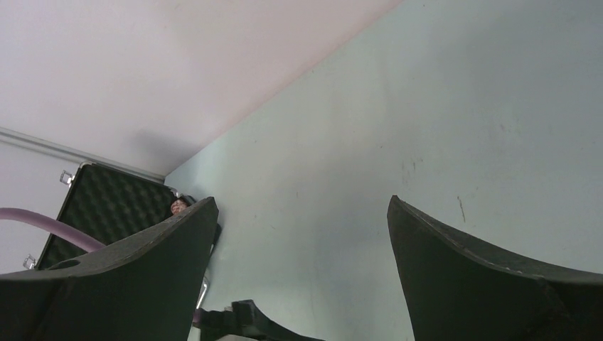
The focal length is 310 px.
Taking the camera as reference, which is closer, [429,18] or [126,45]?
[429,18]

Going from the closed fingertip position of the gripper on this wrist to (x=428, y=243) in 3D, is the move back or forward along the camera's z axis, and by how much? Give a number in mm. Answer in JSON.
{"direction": "back", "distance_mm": 47}

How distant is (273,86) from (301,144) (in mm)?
171

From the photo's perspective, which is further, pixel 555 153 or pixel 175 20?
pixel 175 20

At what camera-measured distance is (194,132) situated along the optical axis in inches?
30.01

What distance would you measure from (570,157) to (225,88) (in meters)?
0.55

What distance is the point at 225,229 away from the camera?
1.947ft

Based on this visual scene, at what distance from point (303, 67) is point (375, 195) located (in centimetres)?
30.5

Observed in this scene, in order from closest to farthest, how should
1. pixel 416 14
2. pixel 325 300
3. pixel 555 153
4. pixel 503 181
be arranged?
pixel 555 153 → pixel 503 181 → pixel 325 300 → pixel 416 14

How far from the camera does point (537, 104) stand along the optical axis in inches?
10.39

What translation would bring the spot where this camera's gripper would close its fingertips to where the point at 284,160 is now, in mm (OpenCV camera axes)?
(-32, -33, 372)

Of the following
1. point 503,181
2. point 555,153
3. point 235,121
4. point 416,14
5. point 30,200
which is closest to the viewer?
point 555,153

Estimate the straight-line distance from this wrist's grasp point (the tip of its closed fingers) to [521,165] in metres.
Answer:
0.22

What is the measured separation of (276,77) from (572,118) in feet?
1.49

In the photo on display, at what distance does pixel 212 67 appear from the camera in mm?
566

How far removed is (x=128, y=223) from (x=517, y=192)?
749 millimetres

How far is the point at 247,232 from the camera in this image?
53.5cm

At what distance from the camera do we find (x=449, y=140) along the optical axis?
1.032 feet

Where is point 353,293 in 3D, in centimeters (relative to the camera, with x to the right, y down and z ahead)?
(5.4, 13.7, 34.0)

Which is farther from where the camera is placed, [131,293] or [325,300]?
[325,300]

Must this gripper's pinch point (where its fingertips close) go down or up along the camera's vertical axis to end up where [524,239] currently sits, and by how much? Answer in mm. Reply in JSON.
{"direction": "down", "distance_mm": 37}

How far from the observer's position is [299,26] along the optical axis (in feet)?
1.58

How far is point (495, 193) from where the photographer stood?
266 millimetres

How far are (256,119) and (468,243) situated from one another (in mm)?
588

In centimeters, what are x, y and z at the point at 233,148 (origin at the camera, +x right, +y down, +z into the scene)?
(-15.7, -5.0, 68.2)

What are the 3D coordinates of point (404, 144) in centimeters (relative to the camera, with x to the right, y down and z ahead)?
(11.6, -3.0, 35.2)

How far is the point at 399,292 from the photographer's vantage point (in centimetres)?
30.1
